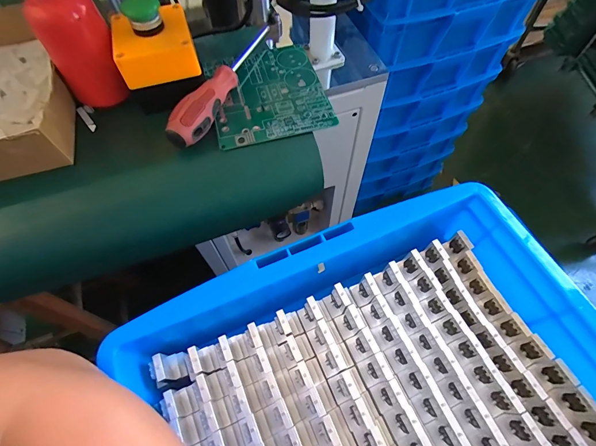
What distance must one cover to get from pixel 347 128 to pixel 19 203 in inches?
19.38

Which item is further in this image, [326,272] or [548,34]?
[548,34]

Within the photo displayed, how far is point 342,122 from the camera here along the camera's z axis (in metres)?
0.59

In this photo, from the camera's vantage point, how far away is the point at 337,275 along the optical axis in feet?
1.29

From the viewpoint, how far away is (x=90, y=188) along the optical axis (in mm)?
316

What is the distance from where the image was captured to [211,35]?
397 mm

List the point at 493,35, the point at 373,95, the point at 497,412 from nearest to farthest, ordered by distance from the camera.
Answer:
the point at 497,412 → the point at 373,95 → the point at 493,35

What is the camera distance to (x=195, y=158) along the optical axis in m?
0.32

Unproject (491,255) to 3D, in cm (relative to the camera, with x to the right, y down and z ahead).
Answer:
(22.0, 3.7, 37.4)

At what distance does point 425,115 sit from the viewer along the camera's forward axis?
3.075 feet

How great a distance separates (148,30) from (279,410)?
1.214 feet

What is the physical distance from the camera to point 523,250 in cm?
33.6

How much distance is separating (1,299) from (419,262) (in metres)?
0.44

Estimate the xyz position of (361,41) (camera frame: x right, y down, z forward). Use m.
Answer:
(0.113, -0.323, 0.583)

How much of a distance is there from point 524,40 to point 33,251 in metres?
2.09

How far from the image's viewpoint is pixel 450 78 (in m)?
0.85

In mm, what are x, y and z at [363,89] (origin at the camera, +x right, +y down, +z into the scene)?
(107, -218, 535)

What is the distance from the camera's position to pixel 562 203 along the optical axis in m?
1.36

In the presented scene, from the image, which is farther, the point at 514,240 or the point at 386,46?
the point at 386,46

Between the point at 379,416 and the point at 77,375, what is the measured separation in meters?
0.27

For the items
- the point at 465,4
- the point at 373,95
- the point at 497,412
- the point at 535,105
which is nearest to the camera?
the point at 497,412

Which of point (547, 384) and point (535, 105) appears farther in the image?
point (535, 105)

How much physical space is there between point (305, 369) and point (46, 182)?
303mm
